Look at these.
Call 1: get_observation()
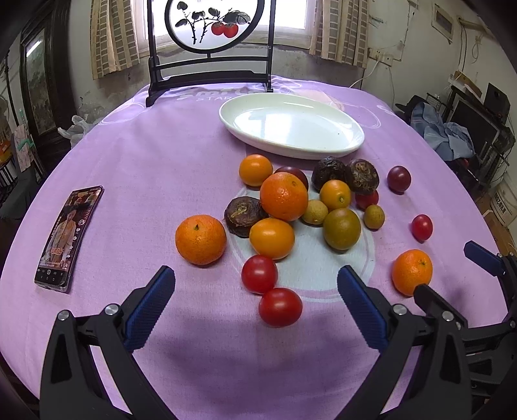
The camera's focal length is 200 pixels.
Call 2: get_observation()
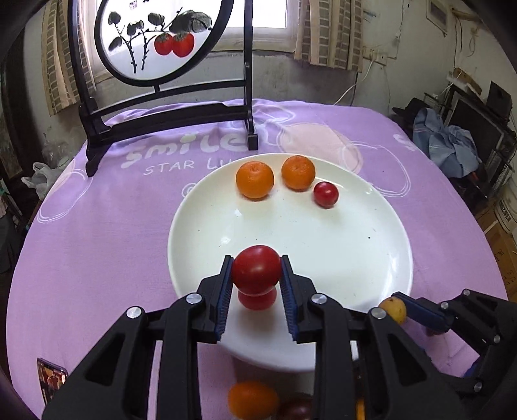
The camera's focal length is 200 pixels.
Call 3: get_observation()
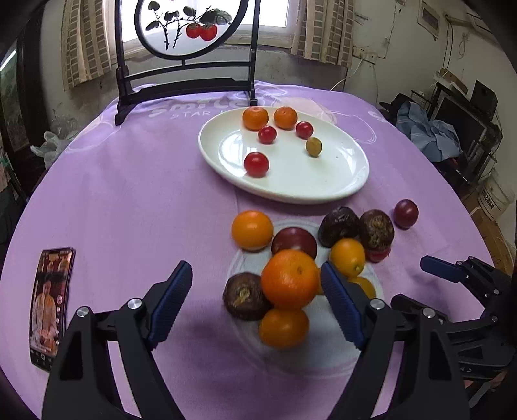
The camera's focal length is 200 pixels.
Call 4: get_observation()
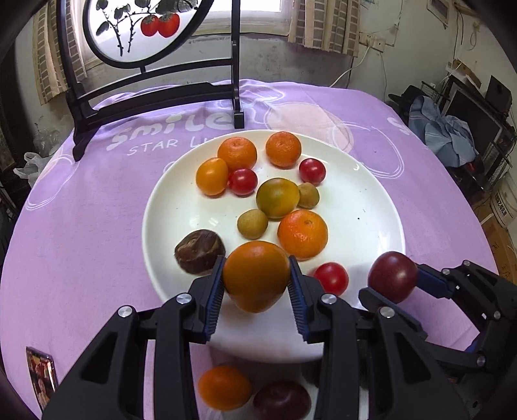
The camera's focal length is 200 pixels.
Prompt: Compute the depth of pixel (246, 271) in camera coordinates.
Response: 9.7 centimeters.

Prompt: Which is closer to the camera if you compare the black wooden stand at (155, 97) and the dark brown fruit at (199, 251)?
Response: The dark brown fruit.

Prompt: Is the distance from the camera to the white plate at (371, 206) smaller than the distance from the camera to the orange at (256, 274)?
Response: No.

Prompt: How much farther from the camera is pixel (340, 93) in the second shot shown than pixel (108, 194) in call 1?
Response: 67.2 centimeters.

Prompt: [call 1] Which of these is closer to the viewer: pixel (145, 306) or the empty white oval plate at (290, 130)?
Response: Pixel (145, 306).

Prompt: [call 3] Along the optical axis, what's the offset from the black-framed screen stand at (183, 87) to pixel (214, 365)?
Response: -29.2 centimeters.

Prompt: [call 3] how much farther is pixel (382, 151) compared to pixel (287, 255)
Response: 21.1 centimeters.

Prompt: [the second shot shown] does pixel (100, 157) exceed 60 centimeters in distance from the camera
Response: No.

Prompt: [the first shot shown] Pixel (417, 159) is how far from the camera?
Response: 31.2 centimeters.

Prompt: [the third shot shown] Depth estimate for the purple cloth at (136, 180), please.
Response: 24.0 centimeters.

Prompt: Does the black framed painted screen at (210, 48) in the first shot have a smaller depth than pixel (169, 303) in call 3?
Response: No.

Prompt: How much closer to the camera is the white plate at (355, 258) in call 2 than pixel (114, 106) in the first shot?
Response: 77.7 centimeters.

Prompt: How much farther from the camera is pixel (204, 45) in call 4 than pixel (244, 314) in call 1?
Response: 50.5 centimeters.

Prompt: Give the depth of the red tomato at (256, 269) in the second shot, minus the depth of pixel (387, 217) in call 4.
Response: -8.0 centimeters.

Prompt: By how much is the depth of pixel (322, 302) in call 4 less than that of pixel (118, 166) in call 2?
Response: 22.9 centimeters.

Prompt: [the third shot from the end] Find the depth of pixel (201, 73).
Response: 75.5 centimeters.

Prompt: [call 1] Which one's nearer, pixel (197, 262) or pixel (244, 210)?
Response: Pixel (197, 262).

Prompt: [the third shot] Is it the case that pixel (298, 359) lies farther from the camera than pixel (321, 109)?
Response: No.

